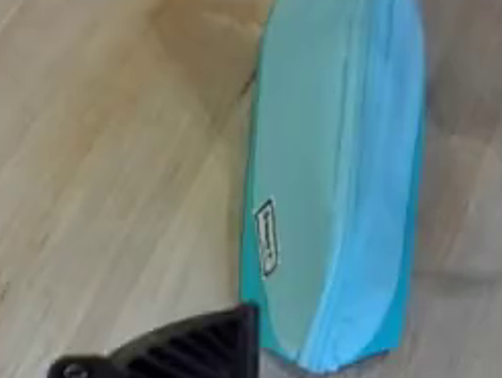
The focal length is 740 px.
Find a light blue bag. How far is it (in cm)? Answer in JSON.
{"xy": [341, 60], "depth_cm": 30.7}
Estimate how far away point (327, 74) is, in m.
0.310
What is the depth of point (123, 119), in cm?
40.0
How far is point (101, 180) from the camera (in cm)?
38.4
